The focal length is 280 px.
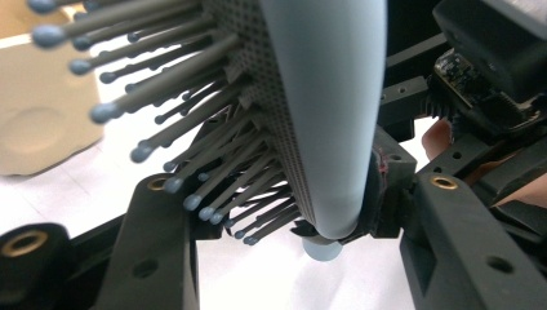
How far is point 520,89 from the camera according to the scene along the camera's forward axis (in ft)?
0.340

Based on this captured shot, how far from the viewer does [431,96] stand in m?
0.142

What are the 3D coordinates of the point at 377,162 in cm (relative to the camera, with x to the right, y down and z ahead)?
(3.2, 0.2, 8.5)

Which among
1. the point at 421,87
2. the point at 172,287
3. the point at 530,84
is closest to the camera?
the point at 172,287

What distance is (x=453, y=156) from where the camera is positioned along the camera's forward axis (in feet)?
0.401

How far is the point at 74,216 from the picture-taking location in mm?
204

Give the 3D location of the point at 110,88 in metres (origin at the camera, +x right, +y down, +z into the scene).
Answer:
(-0.169, -0.069, 0.288)

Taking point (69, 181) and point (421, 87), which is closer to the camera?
point (421, 87)

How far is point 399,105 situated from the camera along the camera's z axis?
0.147 meters

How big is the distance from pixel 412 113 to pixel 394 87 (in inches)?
0.70

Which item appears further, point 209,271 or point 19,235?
point 209,271

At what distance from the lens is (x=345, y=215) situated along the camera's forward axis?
0.086 m

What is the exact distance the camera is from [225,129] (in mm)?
70

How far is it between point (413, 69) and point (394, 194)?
94 millimetres

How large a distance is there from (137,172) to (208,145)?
0.648 feet

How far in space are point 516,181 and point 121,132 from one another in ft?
0.928

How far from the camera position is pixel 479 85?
0.125 metres

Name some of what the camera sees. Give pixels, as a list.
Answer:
- bristles (161, 122)
